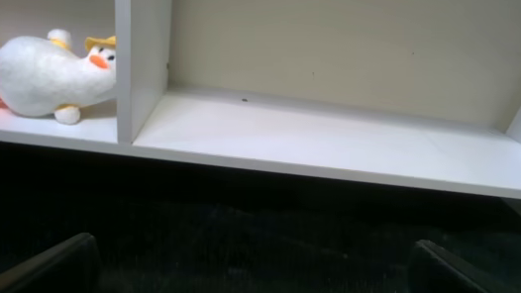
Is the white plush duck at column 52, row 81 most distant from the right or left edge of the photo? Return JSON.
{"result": "right"}

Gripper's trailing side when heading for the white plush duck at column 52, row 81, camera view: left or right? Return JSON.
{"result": "right"}

